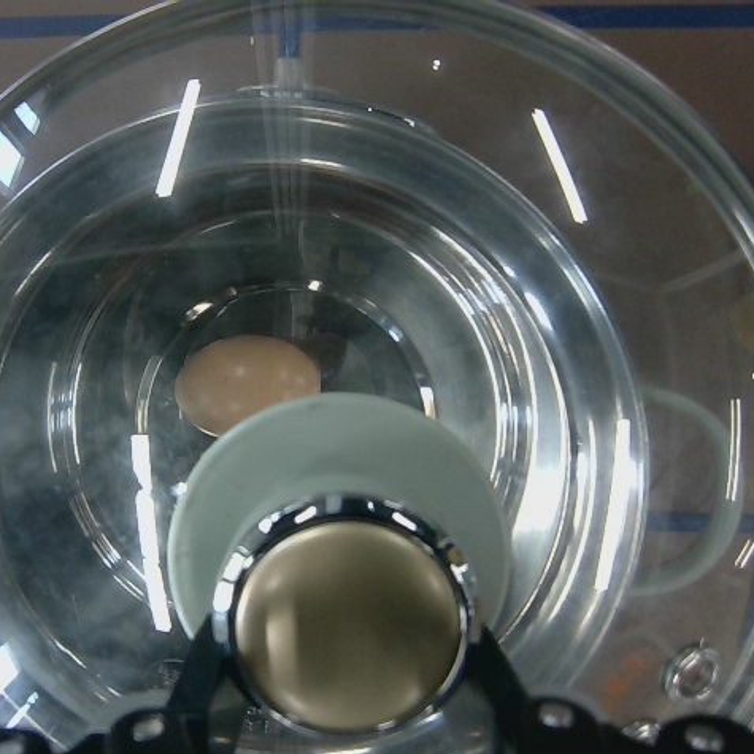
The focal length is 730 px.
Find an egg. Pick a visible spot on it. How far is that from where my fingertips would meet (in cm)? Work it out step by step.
Where the fingertips would meet: at (337, 651), depth ≈ 16.0 cm
Egg: at (237, 377), depth ≈ 28.0 cm
Forward = object depth - fingertip depth = 28.0 - 16.0 = 12.0 cm
Right of the fingertips ≈ -3.0 cm
Down from the fingertips ≈ -6.0 cm
Distance = √(forward² + right² + down²) = √(12.0² + (-3.0)² + (-6.0)²) = 13.7 cm
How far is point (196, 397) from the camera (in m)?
0.28
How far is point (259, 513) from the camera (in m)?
0.14
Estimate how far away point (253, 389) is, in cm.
28.0
